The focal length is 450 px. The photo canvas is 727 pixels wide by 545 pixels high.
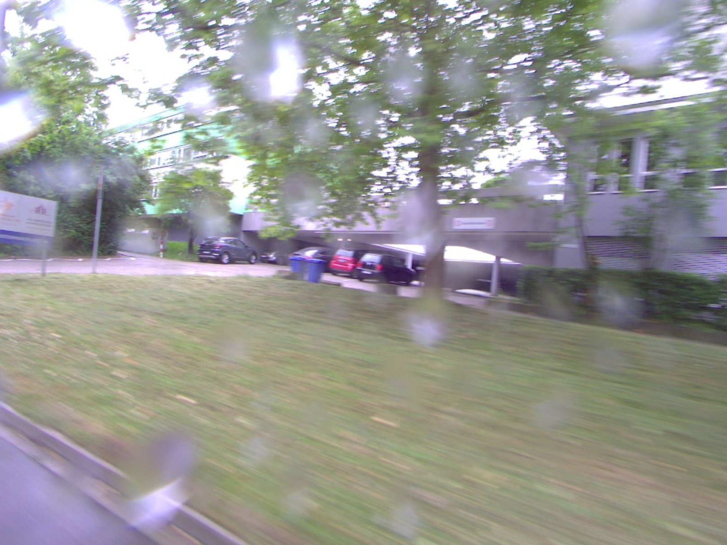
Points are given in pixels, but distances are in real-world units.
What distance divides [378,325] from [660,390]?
4.84m

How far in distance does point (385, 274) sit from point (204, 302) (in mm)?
12910

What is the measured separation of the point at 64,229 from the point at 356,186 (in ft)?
44.5

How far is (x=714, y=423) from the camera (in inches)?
183

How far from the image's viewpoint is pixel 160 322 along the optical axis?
7.71 metres

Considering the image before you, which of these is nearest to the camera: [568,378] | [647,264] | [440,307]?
[568,378]

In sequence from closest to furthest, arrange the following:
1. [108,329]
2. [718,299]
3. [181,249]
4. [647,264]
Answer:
[108,329] → [718,299] → [647,264] → [181,249]

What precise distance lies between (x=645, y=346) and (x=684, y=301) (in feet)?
20.1

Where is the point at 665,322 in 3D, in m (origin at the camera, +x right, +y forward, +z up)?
(9.16, 13.15, -1.45)

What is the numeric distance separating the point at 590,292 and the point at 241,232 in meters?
24.8

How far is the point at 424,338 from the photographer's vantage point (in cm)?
800

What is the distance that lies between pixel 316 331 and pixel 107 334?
3114mm

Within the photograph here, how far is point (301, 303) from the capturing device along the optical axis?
1086 cm

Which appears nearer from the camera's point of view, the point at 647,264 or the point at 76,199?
the point at 647,264

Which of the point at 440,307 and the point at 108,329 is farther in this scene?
the point at 440,307

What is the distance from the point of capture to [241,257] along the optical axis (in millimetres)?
28522

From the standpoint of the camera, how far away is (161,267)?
69.1ft

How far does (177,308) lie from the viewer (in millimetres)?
9176

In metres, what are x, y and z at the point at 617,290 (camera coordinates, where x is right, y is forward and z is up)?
(8.19, 14.09, -0.57)

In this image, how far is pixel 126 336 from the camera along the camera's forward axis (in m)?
6.61

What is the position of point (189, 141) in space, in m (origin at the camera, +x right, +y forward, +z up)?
(-2.74, 7.24, 1.98)

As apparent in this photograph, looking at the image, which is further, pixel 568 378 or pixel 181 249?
pixel 181 249

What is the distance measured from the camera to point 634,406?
504 cm
